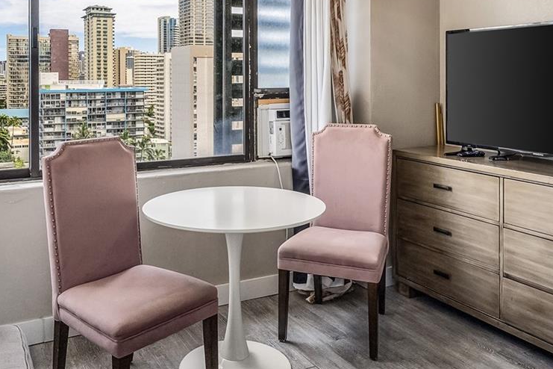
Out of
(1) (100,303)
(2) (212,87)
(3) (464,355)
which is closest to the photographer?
(1) (100,303)

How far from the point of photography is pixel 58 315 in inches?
92.2

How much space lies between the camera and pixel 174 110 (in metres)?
3.53

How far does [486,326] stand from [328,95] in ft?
5.20

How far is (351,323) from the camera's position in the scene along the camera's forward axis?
3280mm

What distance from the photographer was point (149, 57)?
11.4ft

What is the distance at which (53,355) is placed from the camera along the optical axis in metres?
2.53

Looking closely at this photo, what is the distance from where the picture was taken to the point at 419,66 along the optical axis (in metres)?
3.92

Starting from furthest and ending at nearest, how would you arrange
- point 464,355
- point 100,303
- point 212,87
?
point 212,87, point 464,355, point 100,303

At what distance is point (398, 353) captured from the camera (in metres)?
2.92

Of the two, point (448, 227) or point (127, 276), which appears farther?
point (448, 227)

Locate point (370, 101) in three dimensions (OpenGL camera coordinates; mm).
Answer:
(578, 514, -3740)

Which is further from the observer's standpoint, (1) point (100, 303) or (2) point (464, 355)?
(2) point (464, 355)

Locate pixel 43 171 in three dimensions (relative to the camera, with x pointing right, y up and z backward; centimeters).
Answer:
(-97, 5, -239)

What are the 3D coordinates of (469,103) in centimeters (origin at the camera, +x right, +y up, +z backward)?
(108, 46, -342)

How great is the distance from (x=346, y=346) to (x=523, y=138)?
1.40m

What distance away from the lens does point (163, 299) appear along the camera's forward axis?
7.26 ft

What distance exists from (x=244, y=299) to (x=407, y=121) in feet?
5.12

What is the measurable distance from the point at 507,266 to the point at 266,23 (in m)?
2.03

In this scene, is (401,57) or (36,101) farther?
(401,57)

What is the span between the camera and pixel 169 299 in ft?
7.28

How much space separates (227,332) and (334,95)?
1.63 meters

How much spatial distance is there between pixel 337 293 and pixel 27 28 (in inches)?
92.2
